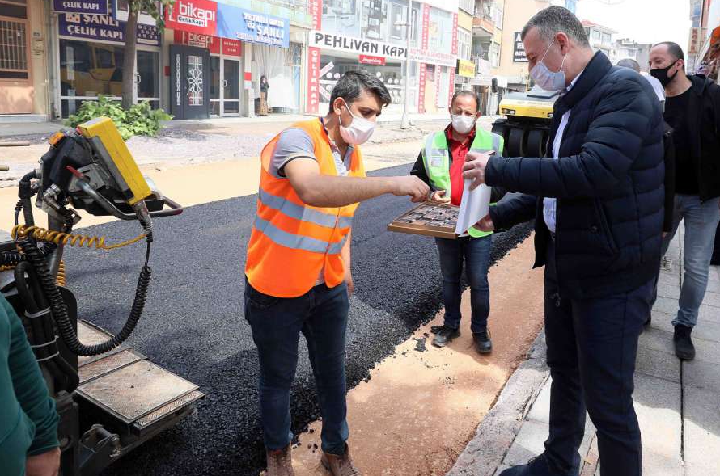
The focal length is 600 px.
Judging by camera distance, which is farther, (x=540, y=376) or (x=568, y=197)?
(x=540, y=376)

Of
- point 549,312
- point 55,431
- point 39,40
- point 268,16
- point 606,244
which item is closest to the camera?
point 55,431

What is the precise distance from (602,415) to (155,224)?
5.94 metres

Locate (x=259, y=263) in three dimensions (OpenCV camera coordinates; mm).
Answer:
(-422, 105, 2500)

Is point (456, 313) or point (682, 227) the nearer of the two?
point (456, 313)

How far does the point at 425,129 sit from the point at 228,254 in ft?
70.2

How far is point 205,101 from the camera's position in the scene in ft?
72.7

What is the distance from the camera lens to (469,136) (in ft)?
13.8

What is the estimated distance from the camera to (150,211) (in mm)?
2347

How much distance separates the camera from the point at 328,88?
28316 millimetres

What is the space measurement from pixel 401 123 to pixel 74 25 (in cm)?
1378

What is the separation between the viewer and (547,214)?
257 centimetres

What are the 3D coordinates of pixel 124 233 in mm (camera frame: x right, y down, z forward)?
(-2652, -46, 6710)

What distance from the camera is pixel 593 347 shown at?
2334mm

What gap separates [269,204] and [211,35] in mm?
21084

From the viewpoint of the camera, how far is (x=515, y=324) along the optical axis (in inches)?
199

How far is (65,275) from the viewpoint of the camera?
5373 mm

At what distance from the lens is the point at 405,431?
3.38m

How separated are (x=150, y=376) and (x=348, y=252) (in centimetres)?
119

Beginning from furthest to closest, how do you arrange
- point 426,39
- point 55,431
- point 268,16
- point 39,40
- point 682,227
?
point 426,39 → point 268,16 → point 39,40 → point 682,227 → point 55,431

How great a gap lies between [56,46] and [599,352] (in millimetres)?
18093

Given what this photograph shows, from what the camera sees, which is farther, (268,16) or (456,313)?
(268,16)

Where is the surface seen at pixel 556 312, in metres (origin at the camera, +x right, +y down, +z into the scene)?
(0.85, 0.32, 2.62)
